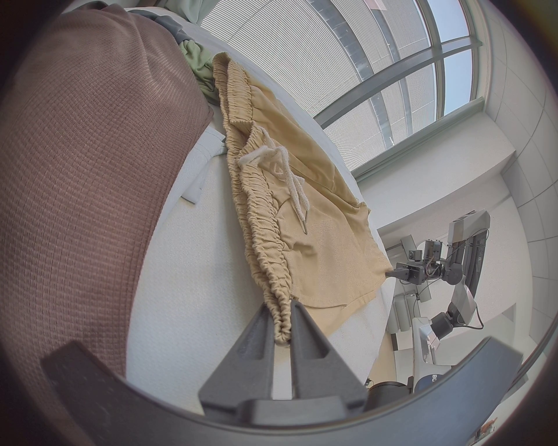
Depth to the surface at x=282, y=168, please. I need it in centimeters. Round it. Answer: 14 cm.
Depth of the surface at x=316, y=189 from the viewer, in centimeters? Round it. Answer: 23 cm.
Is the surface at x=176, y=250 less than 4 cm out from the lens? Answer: Nope.
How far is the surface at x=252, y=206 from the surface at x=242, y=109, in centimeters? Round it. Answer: 11 cm.
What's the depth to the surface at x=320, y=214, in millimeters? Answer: 206 mm.
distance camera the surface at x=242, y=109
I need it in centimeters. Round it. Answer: 13 cm.
